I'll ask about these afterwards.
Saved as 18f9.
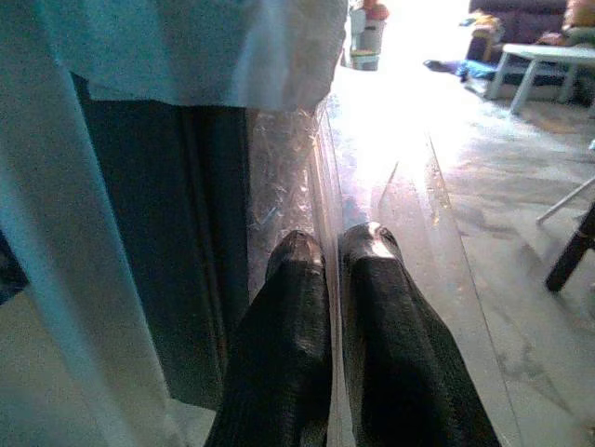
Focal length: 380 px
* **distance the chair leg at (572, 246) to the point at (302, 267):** 46.0 inches.
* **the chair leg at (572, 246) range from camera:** 39.0 inches.
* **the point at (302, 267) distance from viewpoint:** 3.0 inches.
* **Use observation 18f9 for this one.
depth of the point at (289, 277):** 2.9 inches.
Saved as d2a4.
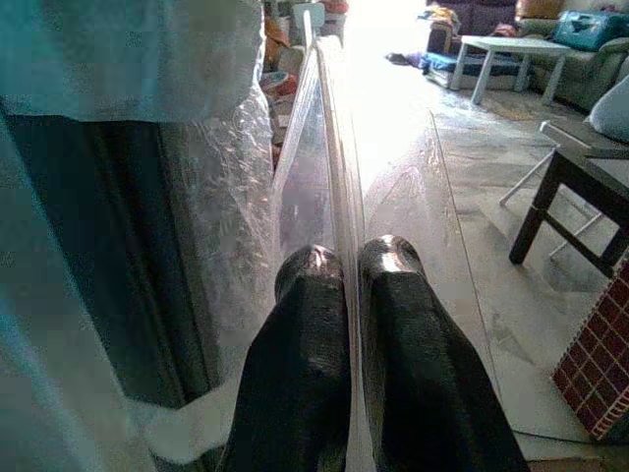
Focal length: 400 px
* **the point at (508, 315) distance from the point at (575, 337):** 7.6 inches.
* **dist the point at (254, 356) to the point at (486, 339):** 40.7 inches.
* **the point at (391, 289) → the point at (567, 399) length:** 40.8 inches.
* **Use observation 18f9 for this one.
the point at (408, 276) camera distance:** 3.0 inches.
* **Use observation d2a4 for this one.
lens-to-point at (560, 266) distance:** 48.0 inches.
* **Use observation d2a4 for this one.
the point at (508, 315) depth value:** 41.3 inches.
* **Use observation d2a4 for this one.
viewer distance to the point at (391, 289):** 2.9 inches.
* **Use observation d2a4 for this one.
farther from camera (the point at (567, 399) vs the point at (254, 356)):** The point at (567, 399).
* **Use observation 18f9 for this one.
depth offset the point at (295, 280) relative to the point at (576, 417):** -29.1 inches.
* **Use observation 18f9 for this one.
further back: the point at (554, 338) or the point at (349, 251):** The point at (554, 338).
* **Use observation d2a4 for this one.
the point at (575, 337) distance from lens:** 34.0 inches.
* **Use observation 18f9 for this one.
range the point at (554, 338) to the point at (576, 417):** 7.2 inches.
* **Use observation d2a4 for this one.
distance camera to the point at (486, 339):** 38.7 inches.
